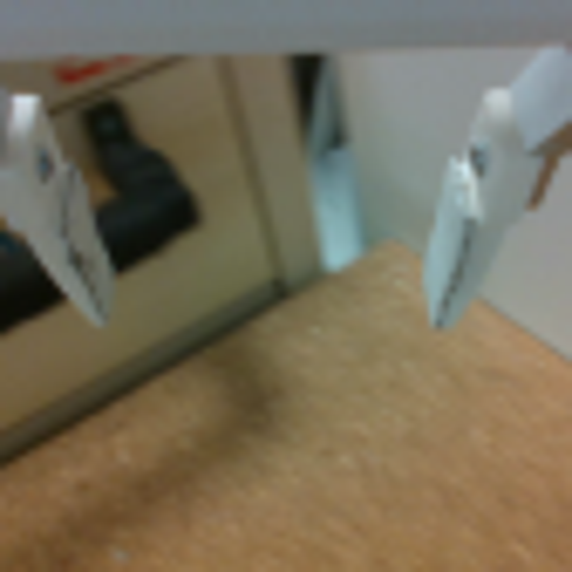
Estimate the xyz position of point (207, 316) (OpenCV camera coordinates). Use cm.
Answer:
(-5.5, 1.9, 46.4)

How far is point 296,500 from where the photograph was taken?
377 mm

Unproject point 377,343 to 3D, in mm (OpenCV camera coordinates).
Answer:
(53, 35, 443)

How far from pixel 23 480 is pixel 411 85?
1.047 feet

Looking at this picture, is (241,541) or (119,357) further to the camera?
(119,357)

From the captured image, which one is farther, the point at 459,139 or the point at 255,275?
the point at 255,275

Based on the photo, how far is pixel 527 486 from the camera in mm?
360

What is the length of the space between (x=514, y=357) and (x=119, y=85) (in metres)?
0.263

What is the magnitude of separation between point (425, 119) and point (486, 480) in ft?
0.676

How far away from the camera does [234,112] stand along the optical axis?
39.2 centimetres

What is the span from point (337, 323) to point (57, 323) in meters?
0.170

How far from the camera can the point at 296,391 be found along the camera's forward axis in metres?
0.428

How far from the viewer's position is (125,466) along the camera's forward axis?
1.338 feet

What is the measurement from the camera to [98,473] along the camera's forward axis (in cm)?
40.8

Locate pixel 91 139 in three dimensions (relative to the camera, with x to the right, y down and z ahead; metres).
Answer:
(-0.099, -0.073, 0.356)

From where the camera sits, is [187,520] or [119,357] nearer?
[187,520]

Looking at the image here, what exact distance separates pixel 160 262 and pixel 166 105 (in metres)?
0.096

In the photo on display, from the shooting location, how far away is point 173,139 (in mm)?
381

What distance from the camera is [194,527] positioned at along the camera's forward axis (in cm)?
37.5

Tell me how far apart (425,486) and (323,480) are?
0.054 metres

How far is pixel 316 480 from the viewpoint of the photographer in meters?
0.384
